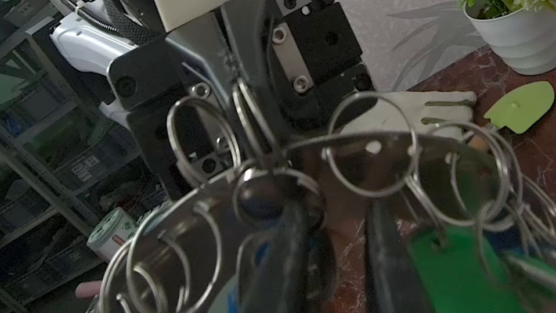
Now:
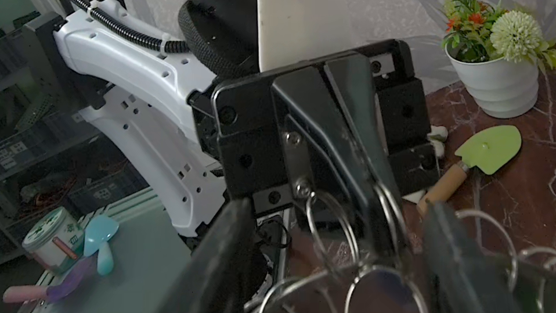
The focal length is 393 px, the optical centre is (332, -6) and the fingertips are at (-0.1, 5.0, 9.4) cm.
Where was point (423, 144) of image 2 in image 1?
[354, 66]
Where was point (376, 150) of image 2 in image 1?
[262, 66]
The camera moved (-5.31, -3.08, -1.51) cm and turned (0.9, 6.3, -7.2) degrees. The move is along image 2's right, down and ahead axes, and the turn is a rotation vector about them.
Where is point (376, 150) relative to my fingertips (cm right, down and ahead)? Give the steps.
In image 1: (262, 66)
Lens distortion: small
Corrected for the turn = (262, 66) rotated by (-0.9, -6.3, 7.2) degrees = (207, 62)
Disparity in x = 207 - 376 = -169 px
Pixels from centre = 207 - 332 = -125 px
Depth = (focal length * move right - pixels from centre * move ahead) / disparity = (393 * (-5.31) - (-125) * (-1.51)) / (-169) = (-2086.83 - 188.75) / (-169) = -2275.58 / (-169) = 13.5 cm
Right of the camera ≈ 1.5 cm
Down from the camera ≈ 5.0 cm
From the fingertips = (right, down, depth) - fingertips = (1.5, 5.0, 13.5) - (-0.1, 5.0, 9.4) = (1.6, 0.0, 4.1) cm
Is that point where the fingertips would close? no
